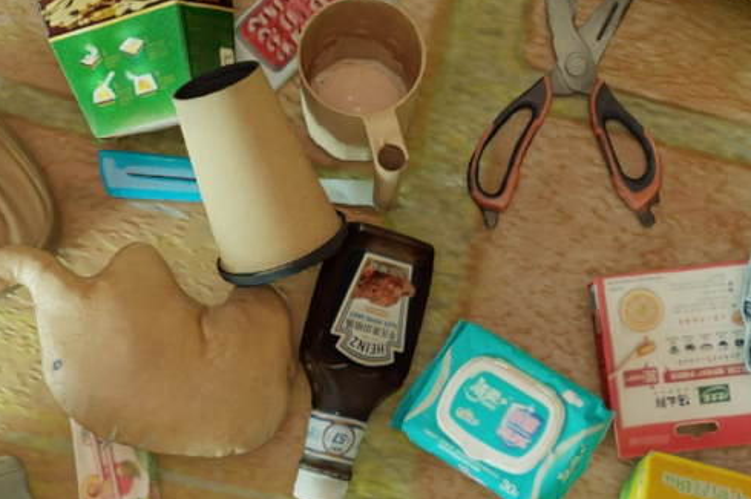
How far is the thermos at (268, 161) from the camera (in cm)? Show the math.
Edges: (194, 78), (293, 275)
Real size across the line of sight ≈ 14.5 cm
Size in the image = √((293 - 194)² + (275 - 78)²) = 220 px
Focal length ≈ 1410 px
Depth = focal length × real size / size in the image = 1410 × 14.5 / 220 = 92.9 cm
